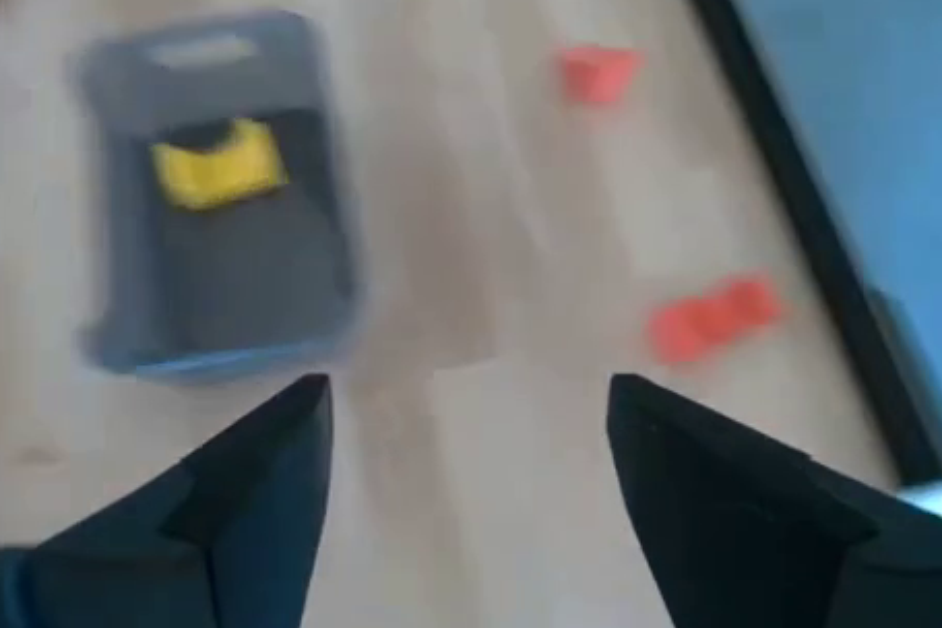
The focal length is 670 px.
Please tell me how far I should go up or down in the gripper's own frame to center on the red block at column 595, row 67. It's 39 mm up in the gripper's frame.
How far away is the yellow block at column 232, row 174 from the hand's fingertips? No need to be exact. roughly 347 mm
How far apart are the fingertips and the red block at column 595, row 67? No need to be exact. About 380 mm from the red block at column 595, row 67.
